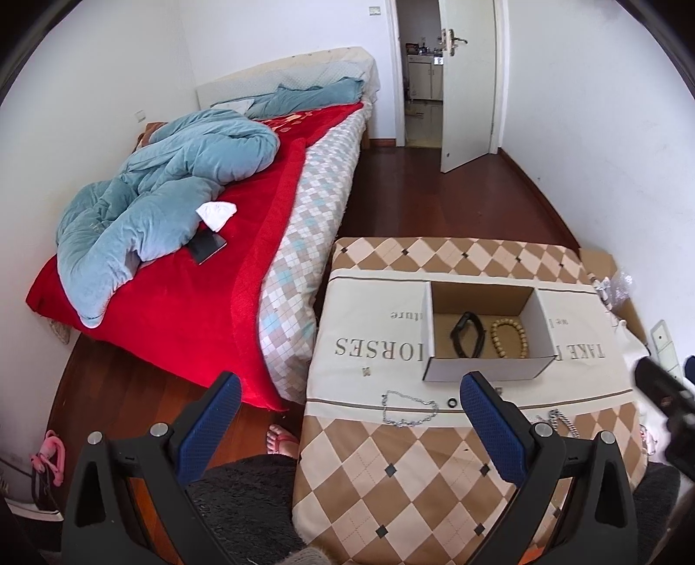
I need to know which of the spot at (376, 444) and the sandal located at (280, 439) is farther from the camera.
The sandal located at (280, 439).
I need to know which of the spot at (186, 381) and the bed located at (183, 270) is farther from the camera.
The spot at (186, 381).
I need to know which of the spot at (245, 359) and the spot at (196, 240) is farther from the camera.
The spot at (196, 240).
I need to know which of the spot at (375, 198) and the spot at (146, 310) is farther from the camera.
The spot at (375, 198).
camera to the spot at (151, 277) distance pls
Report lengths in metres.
~0.476 m.
